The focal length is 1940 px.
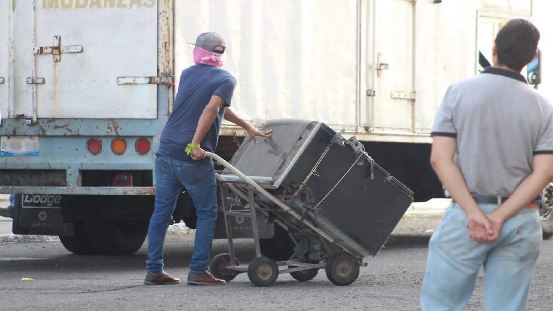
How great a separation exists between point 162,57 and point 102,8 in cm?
75

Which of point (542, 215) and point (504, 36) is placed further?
point (542, 215)

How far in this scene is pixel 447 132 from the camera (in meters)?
6.53

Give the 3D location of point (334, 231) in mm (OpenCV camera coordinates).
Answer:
(397, 518, 13266)

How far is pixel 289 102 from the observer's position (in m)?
17.2

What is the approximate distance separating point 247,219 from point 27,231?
7.68 feet

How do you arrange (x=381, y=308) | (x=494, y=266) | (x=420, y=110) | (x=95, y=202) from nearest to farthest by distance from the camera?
1. (x=494, y=266)
2. (x=381, y=308)
3. (x=95, y=202)
4. (x=420, y=110)

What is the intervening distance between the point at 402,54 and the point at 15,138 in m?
5.18

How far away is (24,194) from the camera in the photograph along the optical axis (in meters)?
16.7

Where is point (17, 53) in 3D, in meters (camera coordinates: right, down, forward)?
(-2.16, -0.85, 16.17)

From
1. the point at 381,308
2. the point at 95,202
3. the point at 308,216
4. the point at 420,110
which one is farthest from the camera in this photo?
the point at 420,110

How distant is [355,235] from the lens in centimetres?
1345

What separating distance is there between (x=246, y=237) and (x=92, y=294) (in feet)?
12.4

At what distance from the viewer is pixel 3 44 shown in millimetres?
16234

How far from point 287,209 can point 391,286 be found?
102cm

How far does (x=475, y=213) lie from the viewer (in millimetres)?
6328

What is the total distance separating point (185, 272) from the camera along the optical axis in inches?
615

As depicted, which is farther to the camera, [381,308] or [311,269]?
[311,269]

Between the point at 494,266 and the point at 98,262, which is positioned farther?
the point at 98,262

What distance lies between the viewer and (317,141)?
13.1 m

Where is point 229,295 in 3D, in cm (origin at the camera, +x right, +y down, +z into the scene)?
(-29, 87, 1202)

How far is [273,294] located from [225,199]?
175 centimetres

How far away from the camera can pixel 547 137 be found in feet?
21.3
